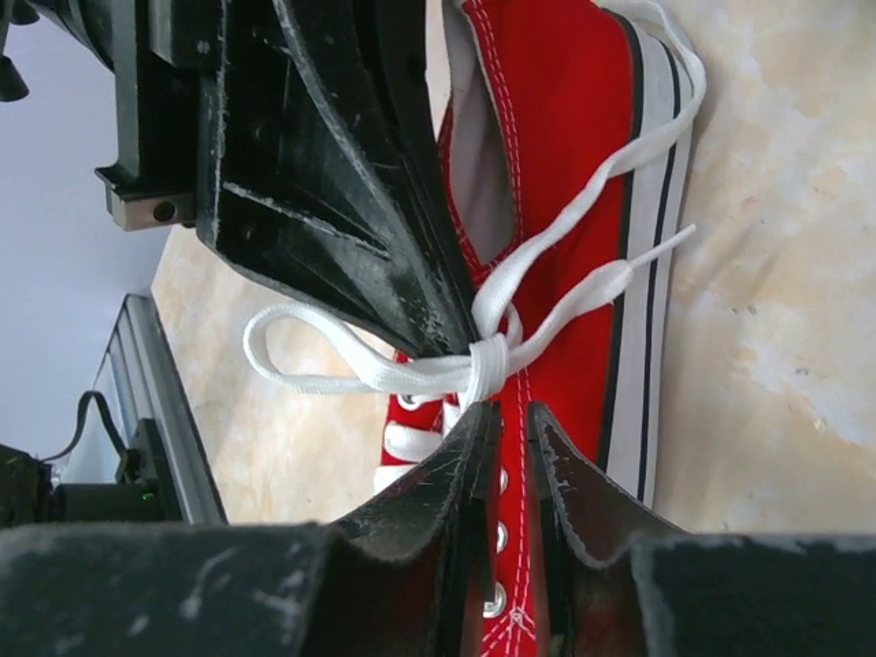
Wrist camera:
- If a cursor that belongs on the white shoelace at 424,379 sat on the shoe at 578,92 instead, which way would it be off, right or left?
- Right
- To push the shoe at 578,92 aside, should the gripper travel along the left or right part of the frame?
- Right
